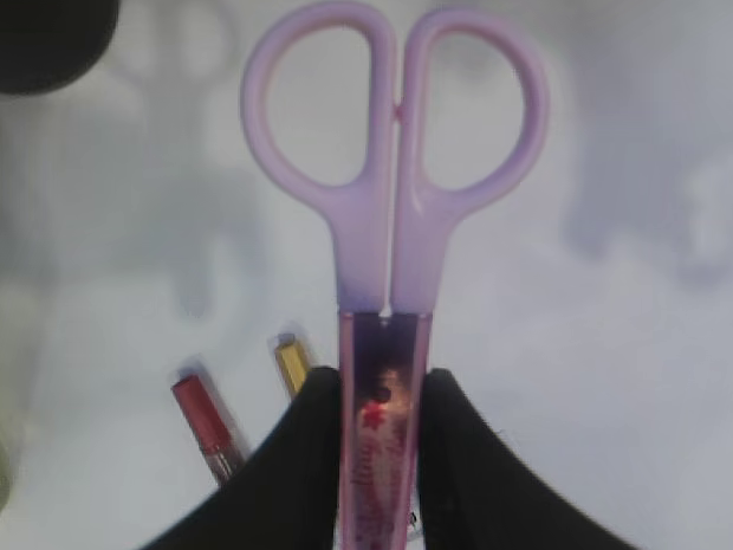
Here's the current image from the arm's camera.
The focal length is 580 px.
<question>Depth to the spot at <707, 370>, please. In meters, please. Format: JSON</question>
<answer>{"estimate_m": 0.295}</answer>
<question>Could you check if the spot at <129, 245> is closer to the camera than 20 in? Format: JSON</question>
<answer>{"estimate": true}</answer>
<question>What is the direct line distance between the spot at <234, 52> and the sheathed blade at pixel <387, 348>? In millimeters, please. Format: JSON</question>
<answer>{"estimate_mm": 179}</answer>
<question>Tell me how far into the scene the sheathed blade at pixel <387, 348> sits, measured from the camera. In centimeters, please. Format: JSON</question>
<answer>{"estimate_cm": 11.1}</answer>
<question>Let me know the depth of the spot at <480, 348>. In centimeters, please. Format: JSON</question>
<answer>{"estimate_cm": 27.6}</answer>
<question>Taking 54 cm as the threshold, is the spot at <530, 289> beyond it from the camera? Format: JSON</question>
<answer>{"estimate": false}</answer>
